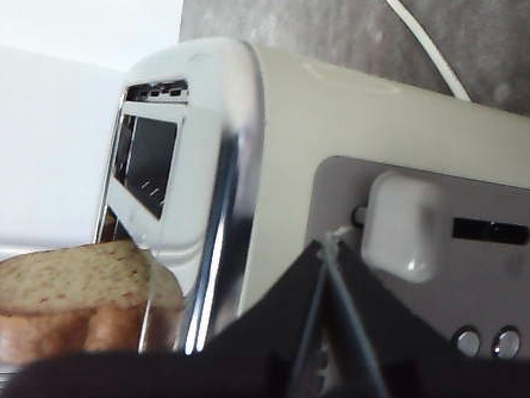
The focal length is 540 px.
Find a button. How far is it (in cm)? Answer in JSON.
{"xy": [405, 225], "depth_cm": 16.1}
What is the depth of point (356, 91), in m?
0.185
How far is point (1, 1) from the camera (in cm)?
115.9
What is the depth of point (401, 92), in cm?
19.9
